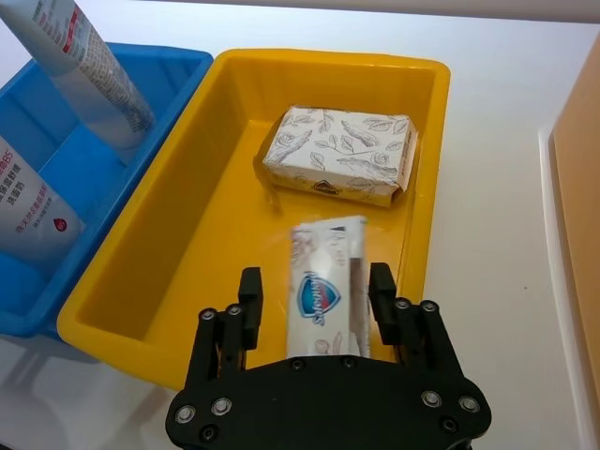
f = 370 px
If I'm looking through this camera, how far away is pixel 271,156, in mm? No need to be exact. Return JSON.

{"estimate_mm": 268}

Relative to the camera, is pixel 72,337 farther off than pixel 395,121? Return JSON.

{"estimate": false}

How far is it from pixel 271,156 over to pixel 57,390, in mm? No need to be exact. Return JSON.

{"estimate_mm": 213}

Pixel 57,390 is how far from the camera, in mm? No need to be exact. Return JSON.

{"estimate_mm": 241}

